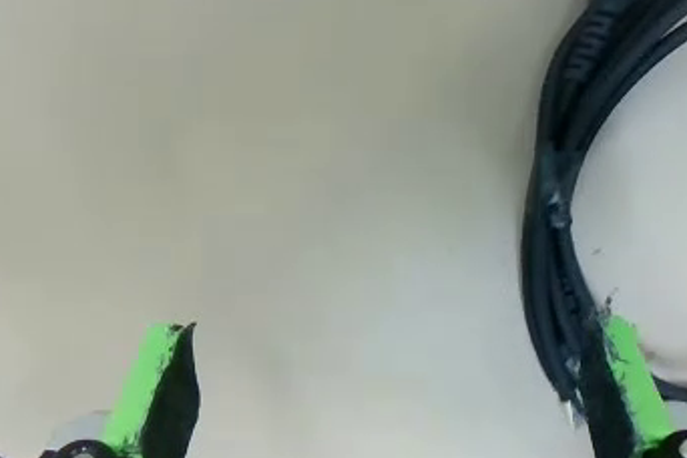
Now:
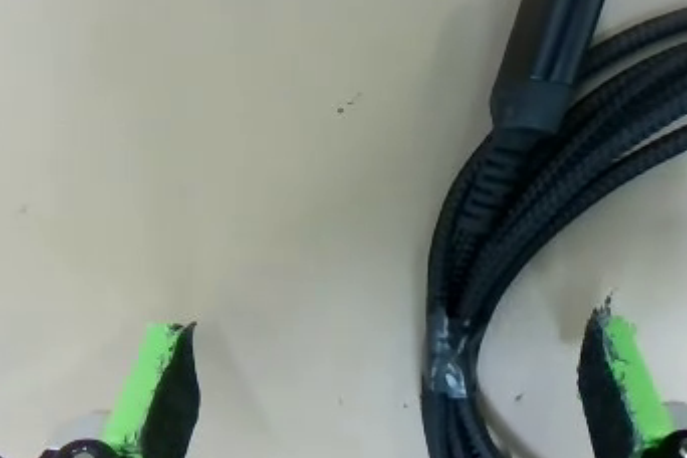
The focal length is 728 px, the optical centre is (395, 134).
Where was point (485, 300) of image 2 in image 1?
[582, 140]
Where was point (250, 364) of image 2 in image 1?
[383, 215]
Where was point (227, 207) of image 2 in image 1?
[382, 68]
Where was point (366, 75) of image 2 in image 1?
out of view
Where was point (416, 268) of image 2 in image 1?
[526, 124]
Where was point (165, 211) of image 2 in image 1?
[329, 72]
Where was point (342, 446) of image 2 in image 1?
[452, 300]
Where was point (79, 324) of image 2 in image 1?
[233, 182]
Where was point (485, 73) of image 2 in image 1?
out of view
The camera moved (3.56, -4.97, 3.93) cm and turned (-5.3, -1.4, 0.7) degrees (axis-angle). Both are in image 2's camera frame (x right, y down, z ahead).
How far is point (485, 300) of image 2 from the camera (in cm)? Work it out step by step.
Same point in image 1: (582, 140)
Lens distortion: small
Corrected for the turn = (582, 140) rotated by (5.3, 1.4, -0.7) degrees = (601, 70)
Shift in y = 70 - 300 = -230 px
Pixels from centre = 70 - 134 = -64 px
Depth = (focal length × move down - pixels from centre × move ahead) / shift = (728 × (-4.97) - (-64) × 3.93) / (-230) = (-3618.16 - (-251.52)) / (-230) = -3366.64 / (-230) = 14.6 cm
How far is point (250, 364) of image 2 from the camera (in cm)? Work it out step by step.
Same point in image 1: (383, 215)
Lens distortion: too large to triangulate
Estimated depth ≈ 16.2 cm
